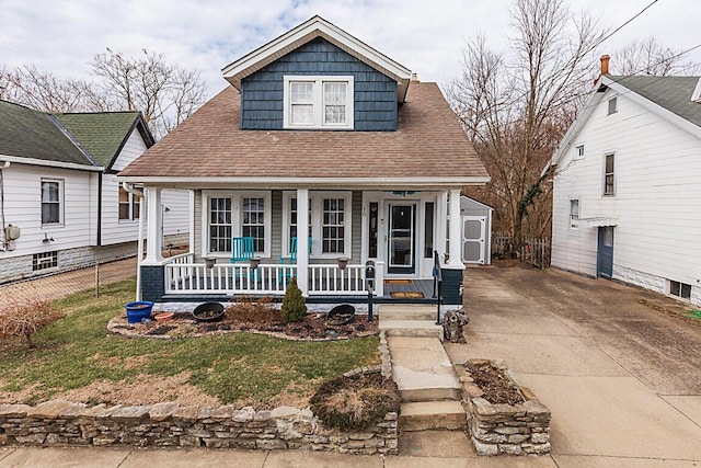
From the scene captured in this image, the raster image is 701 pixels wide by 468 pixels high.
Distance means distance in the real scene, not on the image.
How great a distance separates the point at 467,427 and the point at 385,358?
1.56m

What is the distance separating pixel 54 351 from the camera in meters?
6.04

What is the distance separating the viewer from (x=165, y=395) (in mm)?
4633

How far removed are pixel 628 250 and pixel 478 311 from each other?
7.11 meters

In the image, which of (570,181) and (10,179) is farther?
(570,181)

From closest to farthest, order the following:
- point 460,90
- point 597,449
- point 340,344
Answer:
point 597,449, point 340,344, point 460,90

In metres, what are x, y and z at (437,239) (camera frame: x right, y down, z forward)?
(2.23, 0.14, 9.68)

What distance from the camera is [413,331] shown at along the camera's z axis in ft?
23.1

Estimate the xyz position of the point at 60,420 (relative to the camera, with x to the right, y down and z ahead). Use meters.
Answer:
(-3.10, 1.99, 4.04)

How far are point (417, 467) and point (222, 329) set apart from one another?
4.61 m

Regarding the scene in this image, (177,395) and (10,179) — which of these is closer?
(177,395)

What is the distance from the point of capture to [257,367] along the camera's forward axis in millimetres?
5402

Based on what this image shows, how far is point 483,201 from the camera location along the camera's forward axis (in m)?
24.4

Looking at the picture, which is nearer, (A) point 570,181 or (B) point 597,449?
(B) point 597,449

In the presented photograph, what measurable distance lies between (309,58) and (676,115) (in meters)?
9.98

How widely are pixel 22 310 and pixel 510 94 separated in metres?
20.5

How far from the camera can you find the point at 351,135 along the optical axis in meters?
9.60

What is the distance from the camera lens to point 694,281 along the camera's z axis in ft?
32.7

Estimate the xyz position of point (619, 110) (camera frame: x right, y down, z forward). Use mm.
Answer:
(9286, -4274, 13047)

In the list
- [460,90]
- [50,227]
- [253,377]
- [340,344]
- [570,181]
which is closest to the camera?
[253,377]

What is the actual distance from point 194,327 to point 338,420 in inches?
176

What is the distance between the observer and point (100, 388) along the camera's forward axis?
4.78 m

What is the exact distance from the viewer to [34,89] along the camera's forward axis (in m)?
24.2
